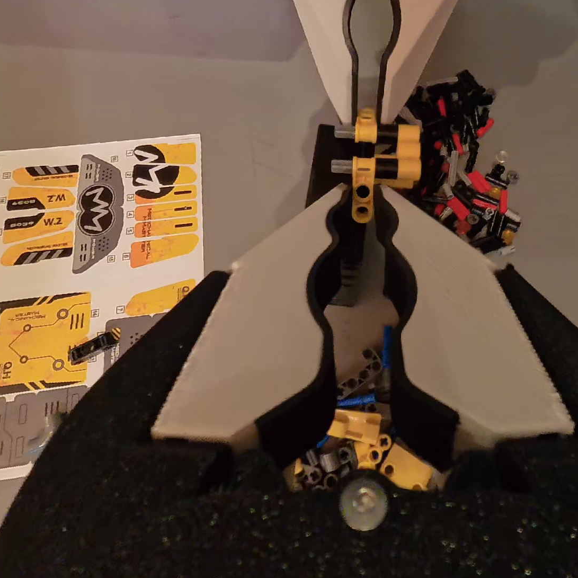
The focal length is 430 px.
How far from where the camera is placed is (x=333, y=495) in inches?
2.24

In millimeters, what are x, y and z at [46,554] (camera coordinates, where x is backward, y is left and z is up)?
(-62, 27, -30)

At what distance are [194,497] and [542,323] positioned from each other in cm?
6.5

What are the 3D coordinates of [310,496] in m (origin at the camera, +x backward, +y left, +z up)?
(-0.057, -0.004, -0.025)

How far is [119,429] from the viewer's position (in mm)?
73

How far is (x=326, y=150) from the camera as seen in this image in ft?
0.526

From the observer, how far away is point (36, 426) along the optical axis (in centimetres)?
26.6

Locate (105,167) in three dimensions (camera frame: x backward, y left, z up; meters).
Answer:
(-0.295, 0.114, 0.082)

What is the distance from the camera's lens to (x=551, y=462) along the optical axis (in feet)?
0.190

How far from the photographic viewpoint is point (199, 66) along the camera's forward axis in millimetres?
304

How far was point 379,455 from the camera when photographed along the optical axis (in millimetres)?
229

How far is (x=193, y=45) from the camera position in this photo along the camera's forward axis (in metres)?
0.308

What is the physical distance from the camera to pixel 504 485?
0.198 ft
